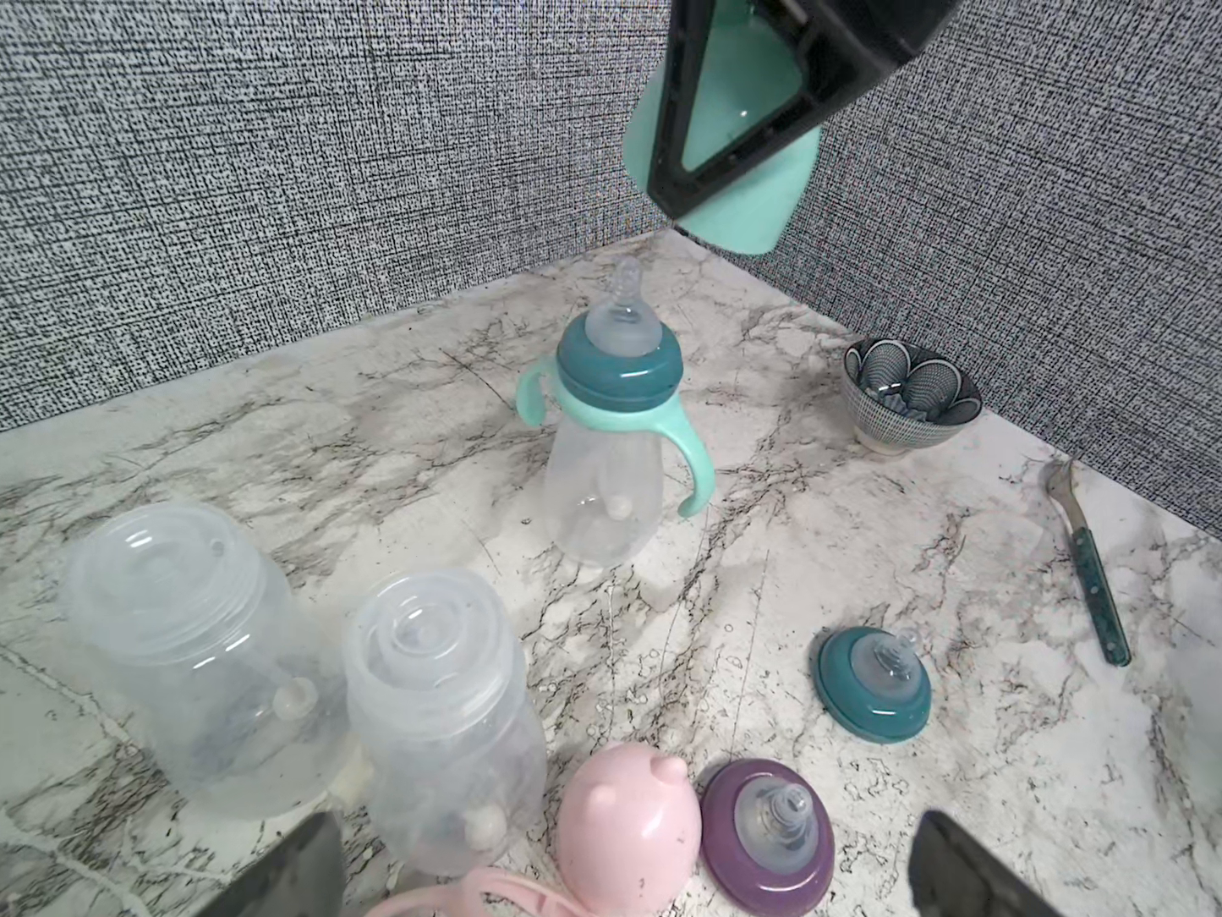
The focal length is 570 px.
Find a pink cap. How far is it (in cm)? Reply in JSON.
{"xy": [627, 834], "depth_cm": 23.0}
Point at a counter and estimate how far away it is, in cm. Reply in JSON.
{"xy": [1014, 746], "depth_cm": 32.8}
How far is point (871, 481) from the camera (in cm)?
45.7
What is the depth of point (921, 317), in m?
0.626
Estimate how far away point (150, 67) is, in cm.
37.1
